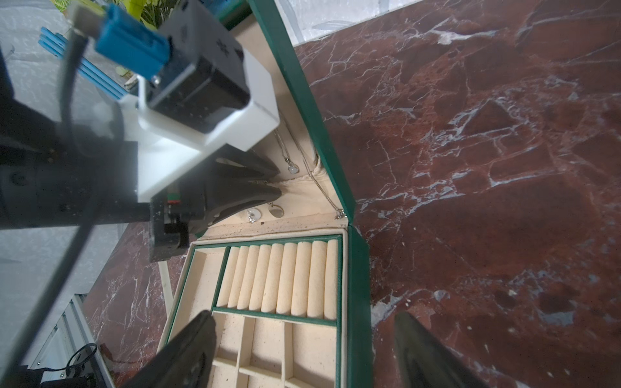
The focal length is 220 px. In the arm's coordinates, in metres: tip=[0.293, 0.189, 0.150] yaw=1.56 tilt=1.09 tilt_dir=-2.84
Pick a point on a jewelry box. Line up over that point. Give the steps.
Jewelry box: at (357, 285)
Going straight down, the gripper lands at: (384, 329)
Gap right in the picture ≈ -0.008 m
Gap up in the picture ≈ 0.031 m
Picture right, in the arm's axes = (cos(yaw), sin(yaw)) = (cos(1.56), sin(1.56)) = (0.011, 1.000)
Picture up, in the arm's axes = (-sin(yaw), cos(yaw)) = (-1.000, 0.011)
Move = gap right × picture right + gap up × picture up = -0.008 × (0.011, 1.000) + 0.031 × (-1.000, 0.011) = (-0.031, -0.008) m
Target = tip + move = (0.293, 0.189) + (-0.031, -0.008) = (0.262, 0.181) m
Distance to move = √((-0.031)² + (-0.008)²) = 0.032 m
Already lined up (within 0.02 m)? 0.032 ≥ 0.02, so no
